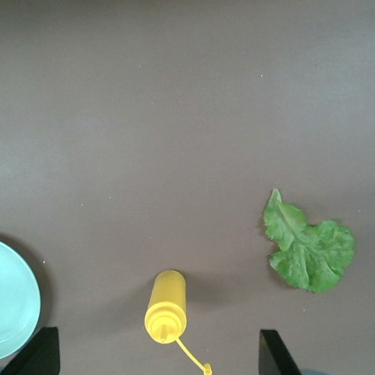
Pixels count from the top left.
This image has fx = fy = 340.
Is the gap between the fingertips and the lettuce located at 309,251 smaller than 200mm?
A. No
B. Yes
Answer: A.
